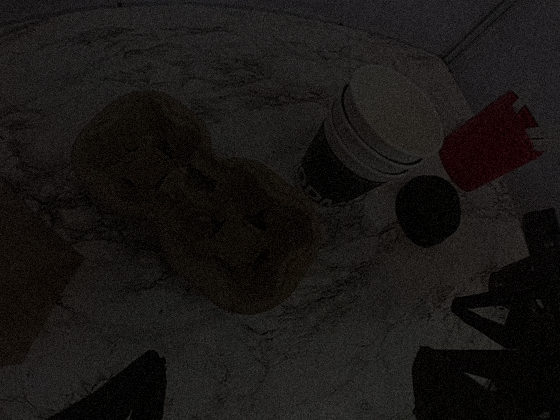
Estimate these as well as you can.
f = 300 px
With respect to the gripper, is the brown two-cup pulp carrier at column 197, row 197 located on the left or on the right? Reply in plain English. In this image, the brown two-cup pulp carrier at column 197, row 197 sits on the gripper's left.
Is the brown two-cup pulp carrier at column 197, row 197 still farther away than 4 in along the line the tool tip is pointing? Yes
